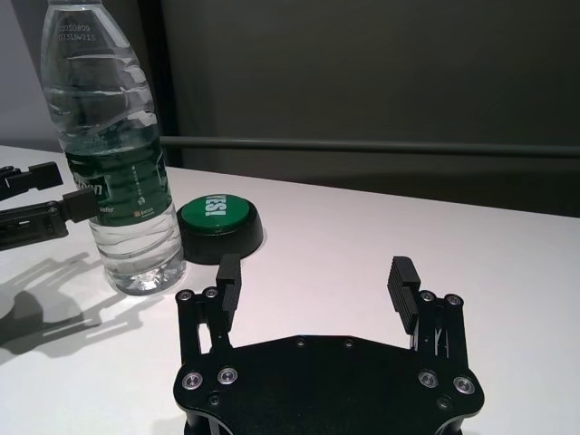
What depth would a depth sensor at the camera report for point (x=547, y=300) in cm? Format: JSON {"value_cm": 28.1}
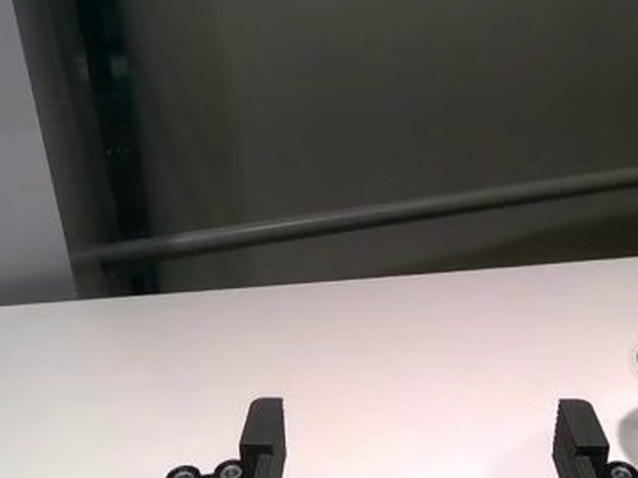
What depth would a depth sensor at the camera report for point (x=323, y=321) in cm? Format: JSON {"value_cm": 43.2}
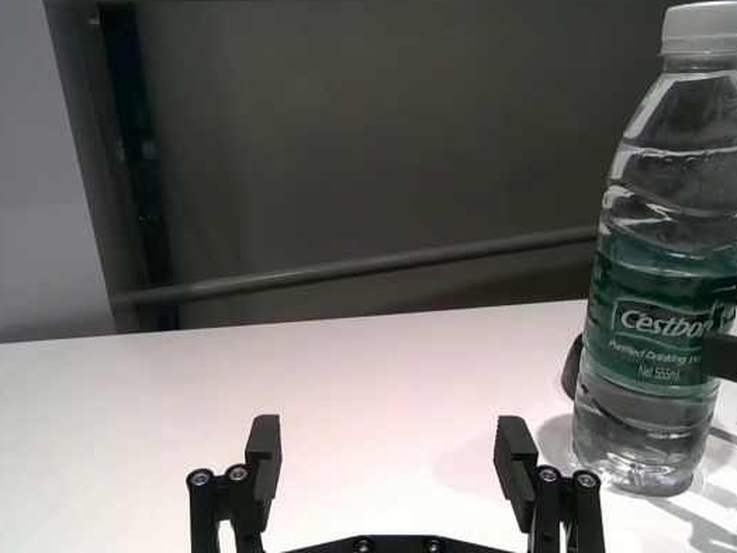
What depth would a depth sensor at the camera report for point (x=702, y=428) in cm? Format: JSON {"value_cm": 26.8}
